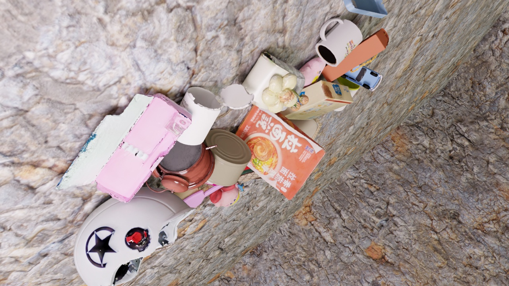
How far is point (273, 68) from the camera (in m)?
0.77
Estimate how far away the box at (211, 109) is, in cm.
73.3
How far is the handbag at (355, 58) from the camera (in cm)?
99.0
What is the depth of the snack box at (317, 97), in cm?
105.1
